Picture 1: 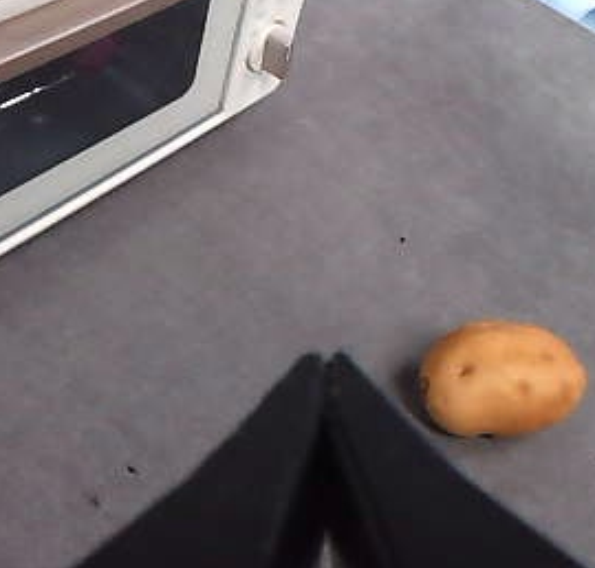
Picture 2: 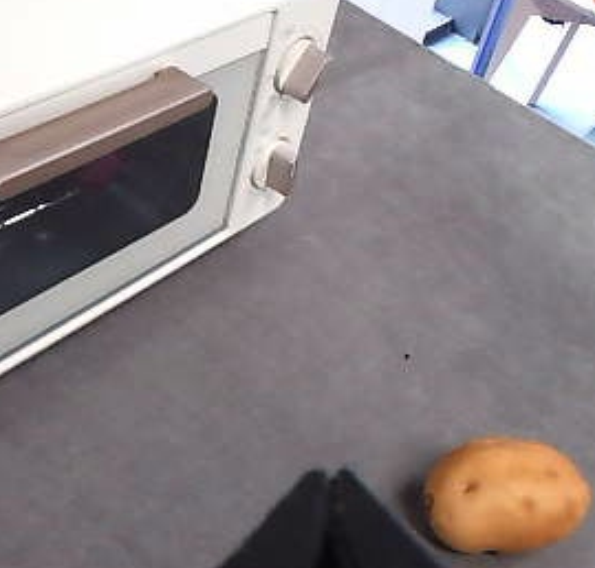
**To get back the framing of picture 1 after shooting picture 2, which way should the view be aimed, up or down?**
Down

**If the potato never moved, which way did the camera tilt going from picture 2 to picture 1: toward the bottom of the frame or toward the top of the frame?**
Toward the bottom of the frame

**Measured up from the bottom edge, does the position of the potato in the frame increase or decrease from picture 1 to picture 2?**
Decrease

